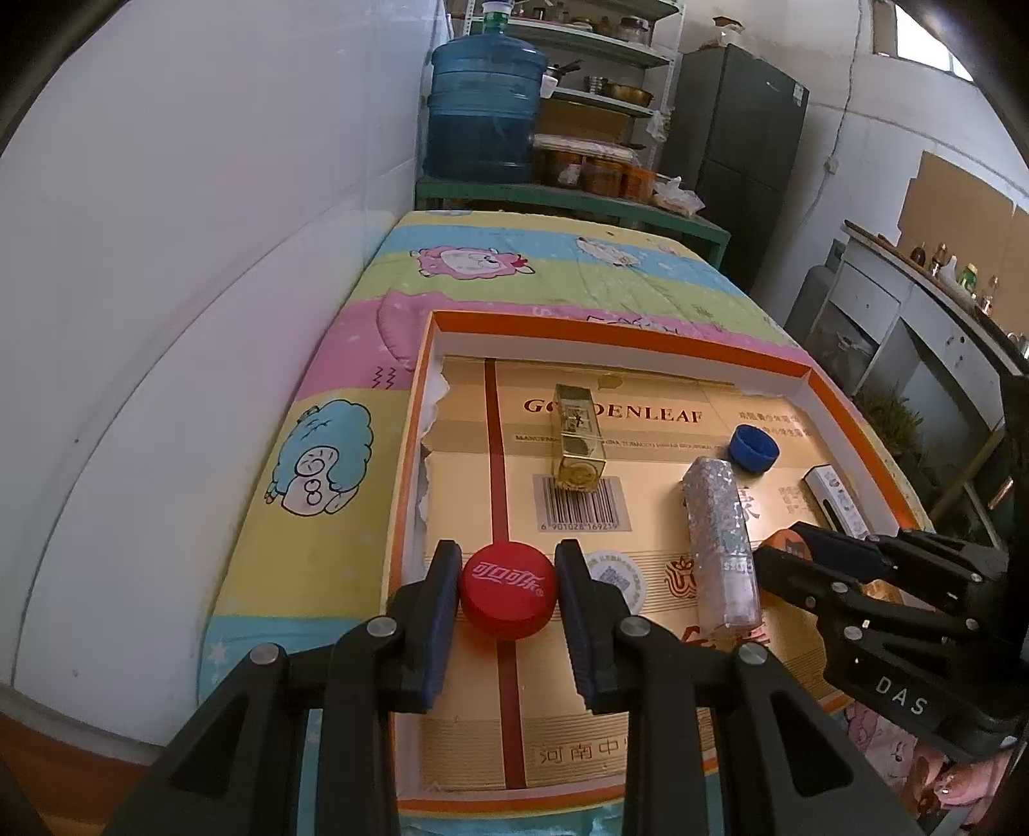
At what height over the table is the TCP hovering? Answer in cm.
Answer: 1.8
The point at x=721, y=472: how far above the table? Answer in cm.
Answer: 2.4
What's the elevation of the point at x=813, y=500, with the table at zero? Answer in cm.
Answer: 0.0
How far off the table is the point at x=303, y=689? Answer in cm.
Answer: 5.4
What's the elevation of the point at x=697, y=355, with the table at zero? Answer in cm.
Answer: 2.0
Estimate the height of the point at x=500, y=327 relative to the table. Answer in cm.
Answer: 2.4
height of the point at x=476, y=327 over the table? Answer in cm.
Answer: 2.4
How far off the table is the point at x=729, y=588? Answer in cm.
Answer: 1.9
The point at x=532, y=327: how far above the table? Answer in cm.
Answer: 2.6
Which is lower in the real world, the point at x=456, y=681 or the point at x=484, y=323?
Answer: point at x=456, y=681
